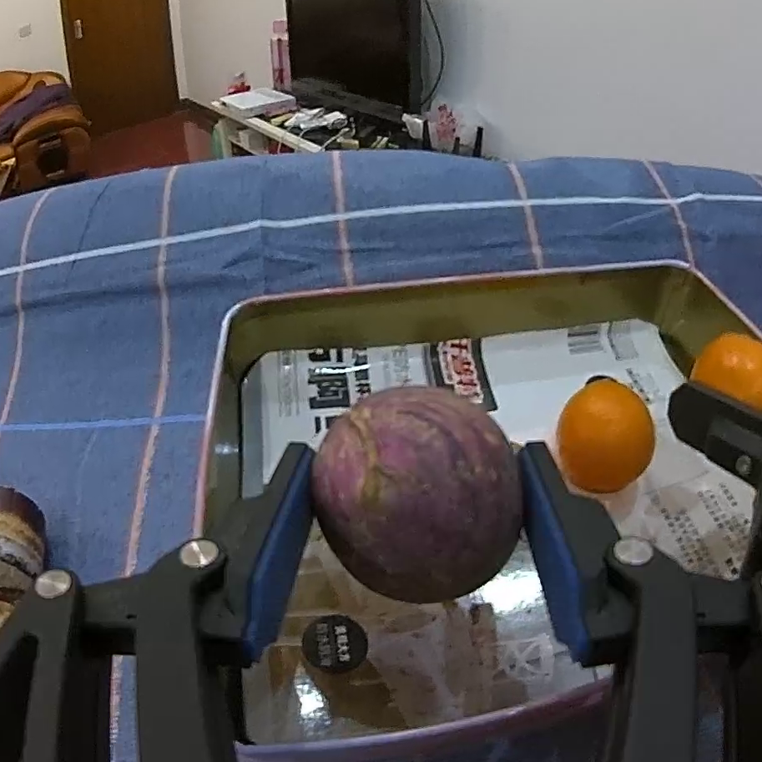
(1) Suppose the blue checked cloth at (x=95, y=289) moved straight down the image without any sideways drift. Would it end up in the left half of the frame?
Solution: Yes
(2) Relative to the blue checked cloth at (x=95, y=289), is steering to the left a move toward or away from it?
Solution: Toward
